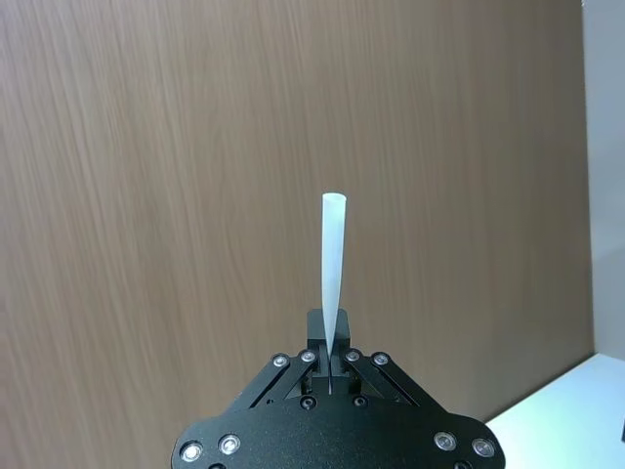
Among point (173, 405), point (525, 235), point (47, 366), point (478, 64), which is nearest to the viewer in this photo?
point (47, 366)

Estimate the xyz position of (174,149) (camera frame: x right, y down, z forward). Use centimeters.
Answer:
(-12.1, -7.7, 33.9)

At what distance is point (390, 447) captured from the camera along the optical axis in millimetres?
104

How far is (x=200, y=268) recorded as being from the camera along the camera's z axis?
36.0 cm

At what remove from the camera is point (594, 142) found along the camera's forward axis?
0.663 metres

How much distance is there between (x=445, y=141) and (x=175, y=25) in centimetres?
35.6

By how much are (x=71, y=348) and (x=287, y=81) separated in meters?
0.313

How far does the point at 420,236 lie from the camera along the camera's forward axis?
509 millimetres

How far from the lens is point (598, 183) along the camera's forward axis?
67.1 centimetres

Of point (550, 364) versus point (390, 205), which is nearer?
point (390, 205)

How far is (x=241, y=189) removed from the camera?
0.375 m

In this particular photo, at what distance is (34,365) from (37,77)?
0.220 metres

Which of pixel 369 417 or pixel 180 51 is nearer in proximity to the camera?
pixel 369 417

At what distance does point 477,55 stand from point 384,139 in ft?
0.683

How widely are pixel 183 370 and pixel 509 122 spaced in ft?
1.857

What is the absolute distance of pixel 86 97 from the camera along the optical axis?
0.984 ft

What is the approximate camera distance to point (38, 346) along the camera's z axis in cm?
29.8

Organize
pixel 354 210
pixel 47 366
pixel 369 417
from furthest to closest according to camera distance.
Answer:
pixel 354 210, pixel 47 366, pixel 369 417

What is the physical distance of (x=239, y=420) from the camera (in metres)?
0.116

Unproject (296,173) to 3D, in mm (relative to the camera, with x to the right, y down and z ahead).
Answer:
(-16, -66, 405)

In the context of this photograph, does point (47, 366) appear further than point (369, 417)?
Yes

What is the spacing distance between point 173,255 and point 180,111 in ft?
0.420

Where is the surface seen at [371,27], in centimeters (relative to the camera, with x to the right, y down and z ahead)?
(6.9, -23.9, 43.8)
